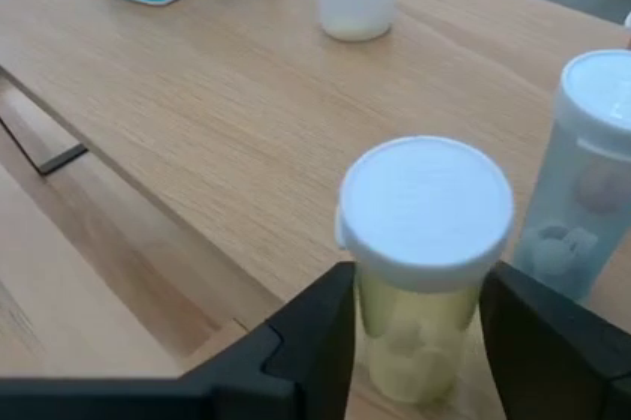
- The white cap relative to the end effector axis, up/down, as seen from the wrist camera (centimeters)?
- 2.4 cm up relative to the gripper axis.
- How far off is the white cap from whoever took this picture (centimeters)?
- It's about 8.6 cm away.
